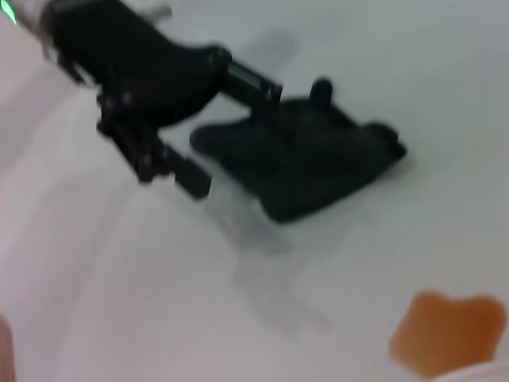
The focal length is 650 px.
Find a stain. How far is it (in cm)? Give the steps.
Pixel: (446, 334)
Endpoints: (396, 331), (499, 341)
Span in the image = √((499 − 396)² + (341 − 331)²) = 103 px
Physical span ≈ 5.1 cm
Depth = focal length × physical span ÷ span in the image = 650 × 5.1 ÷ 103 = 32.2 cm
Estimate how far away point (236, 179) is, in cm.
43.0
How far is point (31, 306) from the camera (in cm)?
40.4
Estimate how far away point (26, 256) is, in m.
0.434
